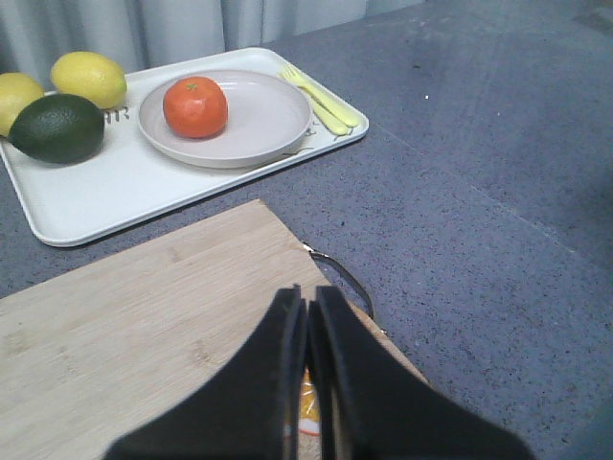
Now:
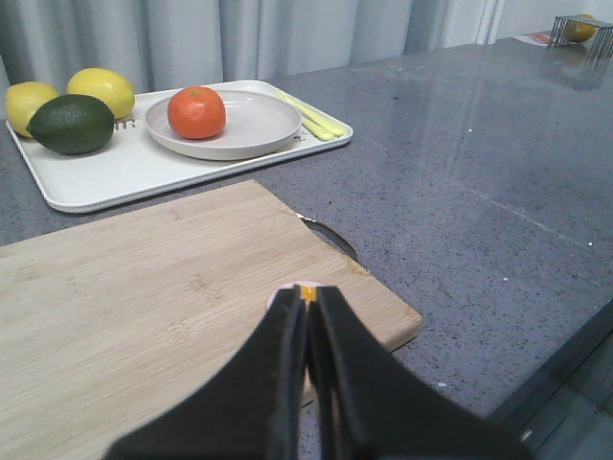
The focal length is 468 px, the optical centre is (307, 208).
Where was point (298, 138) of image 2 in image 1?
[308, 131]
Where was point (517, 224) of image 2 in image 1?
[548, 252]
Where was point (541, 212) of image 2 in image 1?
[574, 233]
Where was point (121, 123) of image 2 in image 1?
[113, 113]
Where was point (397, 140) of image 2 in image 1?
[417, 130]
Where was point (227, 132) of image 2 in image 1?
[230, 127]
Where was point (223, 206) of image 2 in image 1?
[226, 240]
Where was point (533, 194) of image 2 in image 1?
[566, 207]
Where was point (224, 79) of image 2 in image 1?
[226, 47]
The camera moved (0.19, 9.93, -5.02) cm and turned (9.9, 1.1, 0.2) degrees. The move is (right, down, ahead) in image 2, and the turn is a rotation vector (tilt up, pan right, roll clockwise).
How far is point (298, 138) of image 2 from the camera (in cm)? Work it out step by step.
In image 1: (308, 131)
Lens distortion: small
Without the rotation = (308, 131) rotated by (-9.9, -1.1, -0.2) degrees = (299, 213)
Disparity in y = 213 - 138 = 75 px
Pixels from centre = 213 - 208 = 5 px
Depth = (focal length × move down - pixels from centre × move ahead) / disparity = (468 × 9.93 - 5 × (-5.02)) / 75 = (4647.24 - (-25.1)) / 75 = 4672.34 / 75 = 62.3 cm
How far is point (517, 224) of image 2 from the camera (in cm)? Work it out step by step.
In image 1: (548, 252)
Lens distortion: small
Without the rotation = (548, 252) rotated by (-9.9, -1.1, -0.2) degrees = (544, 334)
Disparity in y = 334 - 224 = 110 px
Pixels from centre = 334 - 208 = 126 px
Depth = (focal length × move down - pixels from centre × move ahead) / disparity = (468 × 9.93 - 126 × (-5.02)) / 110 = (4647.24 - (-632.52)) / 110 = 5279.76 / 110 = 48.0 cm
